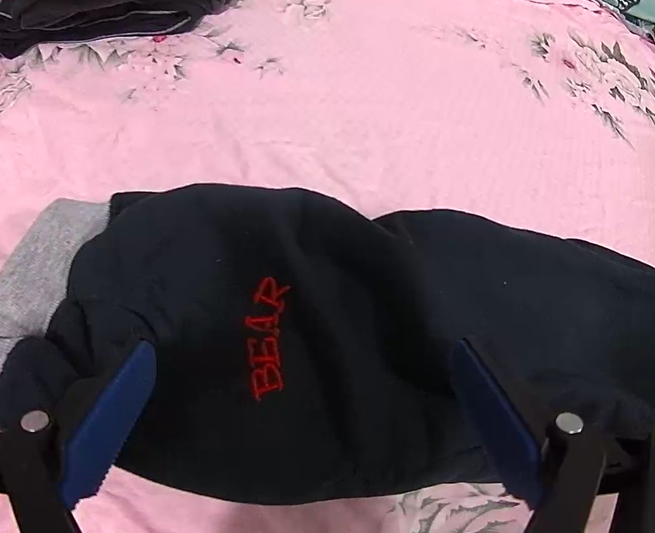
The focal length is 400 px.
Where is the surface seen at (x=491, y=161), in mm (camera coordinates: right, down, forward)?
(131, -80, 288)

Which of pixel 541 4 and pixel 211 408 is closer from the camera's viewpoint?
pixel 211 408

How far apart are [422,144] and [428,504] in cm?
24.3

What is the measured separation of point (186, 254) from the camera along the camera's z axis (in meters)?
0.176

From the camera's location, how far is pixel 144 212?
0.182 m

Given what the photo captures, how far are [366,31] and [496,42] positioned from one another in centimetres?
15.4

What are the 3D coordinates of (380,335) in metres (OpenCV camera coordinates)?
(0.025, 0.032, 0.183)

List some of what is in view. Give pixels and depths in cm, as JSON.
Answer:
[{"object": "dark pants", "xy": [301, 337], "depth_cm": 17.6}, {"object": "pink bed sheet", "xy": [365, 111], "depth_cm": 29.1}]

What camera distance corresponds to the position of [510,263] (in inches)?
8.27

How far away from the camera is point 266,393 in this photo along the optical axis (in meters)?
0.163

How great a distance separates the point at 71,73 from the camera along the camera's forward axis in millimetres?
277

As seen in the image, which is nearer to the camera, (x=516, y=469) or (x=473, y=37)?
(x=516, y=469)

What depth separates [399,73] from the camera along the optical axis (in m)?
0.315

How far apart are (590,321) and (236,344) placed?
0.686 ft

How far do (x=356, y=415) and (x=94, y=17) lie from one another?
1.300 feet

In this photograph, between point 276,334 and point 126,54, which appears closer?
point 276,334

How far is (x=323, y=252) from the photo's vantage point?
0.626 ft

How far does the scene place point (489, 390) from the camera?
0.304 feet
